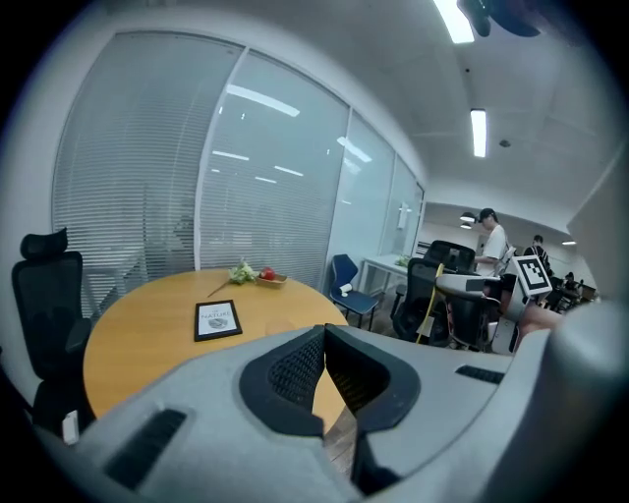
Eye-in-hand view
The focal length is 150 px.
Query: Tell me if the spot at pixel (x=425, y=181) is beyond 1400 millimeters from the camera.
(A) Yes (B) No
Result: (A)
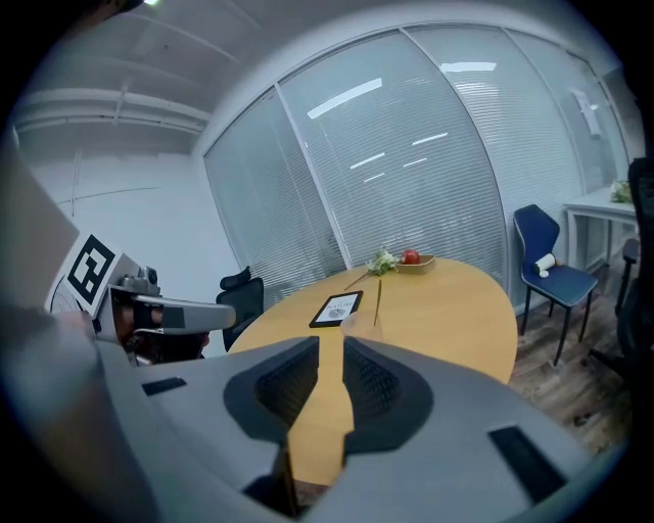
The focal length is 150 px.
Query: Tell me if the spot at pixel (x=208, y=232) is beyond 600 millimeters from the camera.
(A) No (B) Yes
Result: (B)
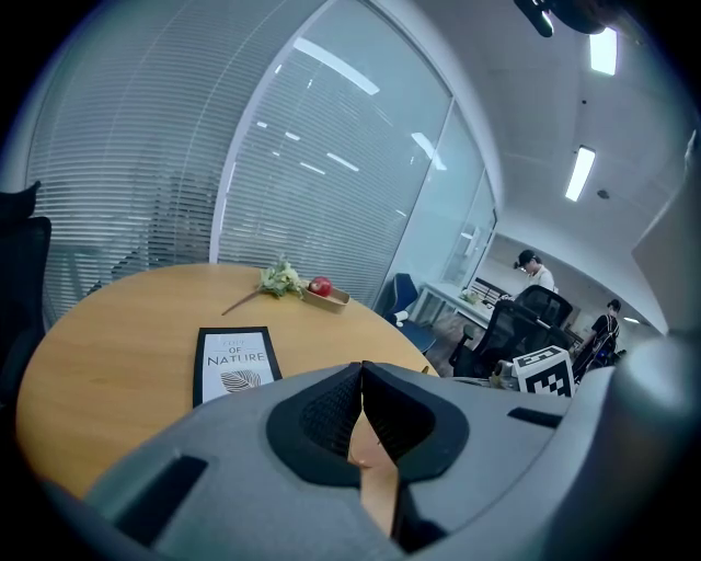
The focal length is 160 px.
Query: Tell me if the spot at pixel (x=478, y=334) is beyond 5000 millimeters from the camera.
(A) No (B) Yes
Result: (A)
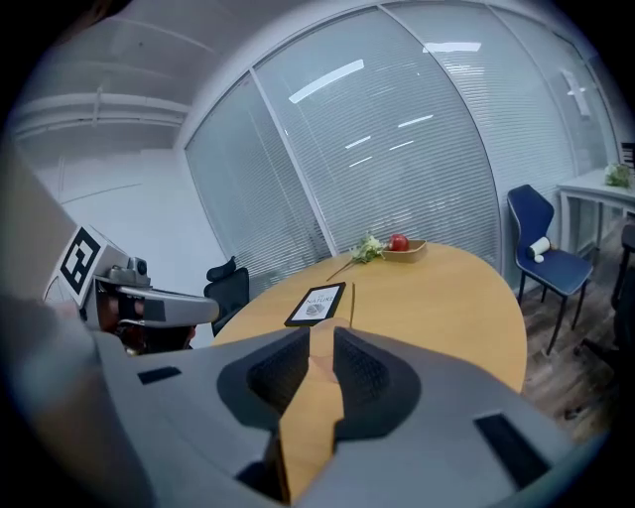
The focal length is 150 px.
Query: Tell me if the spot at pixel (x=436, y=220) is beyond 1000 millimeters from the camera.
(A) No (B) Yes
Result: (A)
